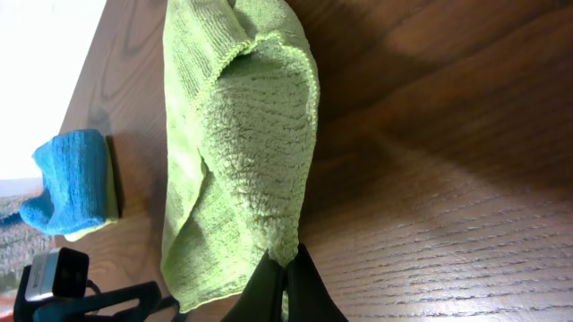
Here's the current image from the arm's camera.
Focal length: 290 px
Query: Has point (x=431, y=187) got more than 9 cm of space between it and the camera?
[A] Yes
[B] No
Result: [A] Yes
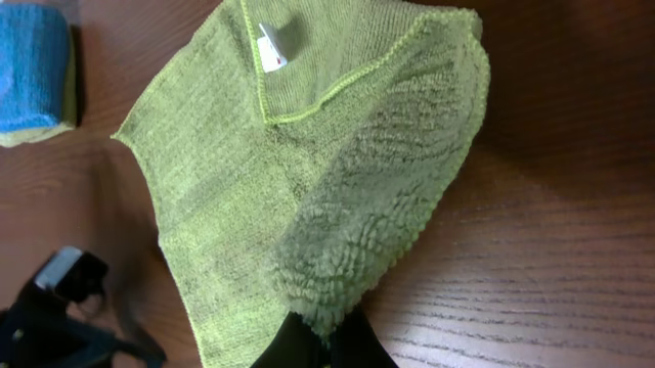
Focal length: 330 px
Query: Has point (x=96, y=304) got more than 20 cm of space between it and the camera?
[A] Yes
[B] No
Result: [A] Yes
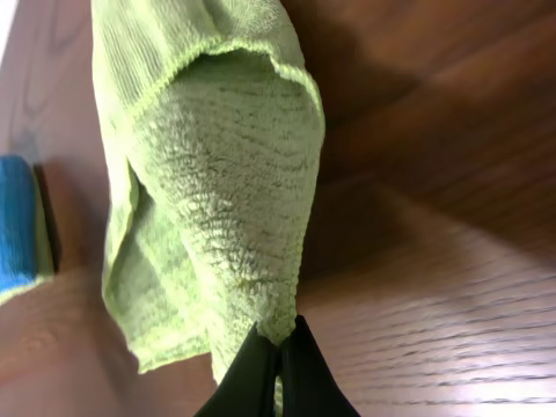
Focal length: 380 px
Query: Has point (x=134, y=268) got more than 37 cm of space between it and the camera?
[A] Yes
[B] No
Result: [B] No
